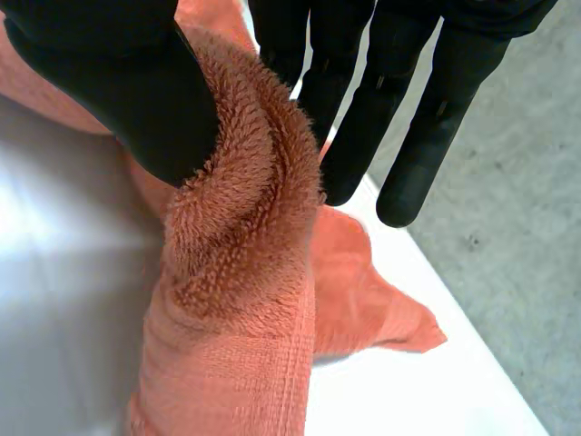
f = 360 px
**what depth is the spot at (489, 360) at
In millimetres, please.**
478 millimetres

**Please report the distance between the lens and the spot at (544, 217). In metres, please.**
0.47 metres

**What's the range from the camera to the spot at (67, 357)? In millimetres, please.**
126 millimetres

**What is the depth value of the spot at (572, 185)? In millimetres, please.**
452 millimetres

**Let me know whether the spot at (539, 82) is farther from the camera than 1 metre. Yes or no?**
no

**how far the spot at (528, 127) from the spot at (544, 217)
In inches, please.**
5 inches

